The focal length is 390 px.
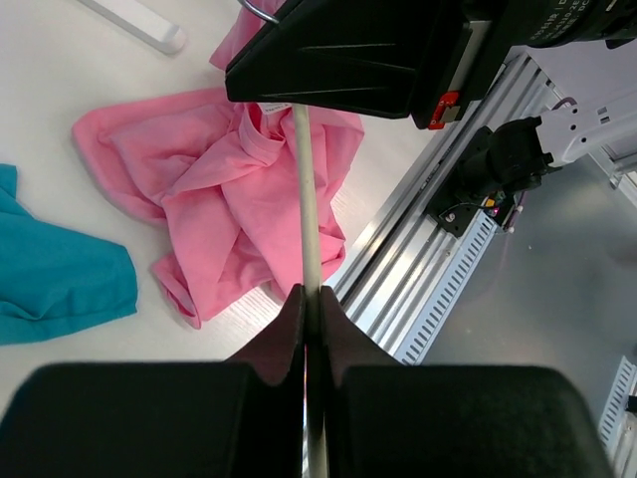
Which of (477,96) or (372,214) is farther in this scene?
(372,214)

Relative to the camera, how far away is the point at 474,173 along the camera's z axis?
0.556m

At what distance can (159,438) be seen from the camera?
0.099ft

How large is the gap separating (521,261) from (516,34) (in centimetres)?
55.4

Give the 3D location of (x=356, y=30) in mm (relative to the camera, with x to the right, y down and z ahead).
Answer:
(14, -80, 145)

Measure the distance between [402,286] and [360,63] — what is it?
413 mm

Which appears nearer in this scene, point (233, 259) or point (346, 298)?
point (233, 259)

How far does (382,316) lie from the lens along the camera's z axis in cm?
51.5

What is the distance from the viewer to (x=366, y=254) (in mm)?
524

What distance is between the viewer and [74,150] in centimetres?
41.4

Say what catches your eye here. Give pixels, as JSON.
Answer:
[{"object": "hanger", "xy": [307, 199]}]

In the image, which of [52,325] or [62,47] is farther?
[62,47]

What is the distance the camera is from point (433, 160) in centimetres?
59.4

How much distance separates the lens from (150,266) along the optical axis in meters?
0.421

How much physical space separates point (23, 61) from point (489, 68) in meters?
0.482

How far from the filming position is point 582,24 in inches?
5.88

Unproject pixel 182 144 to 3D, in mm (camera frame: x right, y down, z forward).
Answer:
(-154, -109, 432)

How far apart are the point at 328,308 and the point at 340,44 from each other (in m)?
0.102
